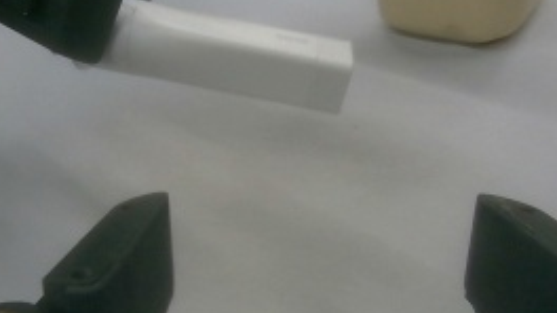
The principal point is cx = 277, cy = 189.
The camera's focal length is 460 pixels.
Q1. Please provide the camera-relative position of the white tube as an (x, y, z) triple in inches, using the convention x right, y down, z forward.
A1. (-0.5, -1.6, 5.7)

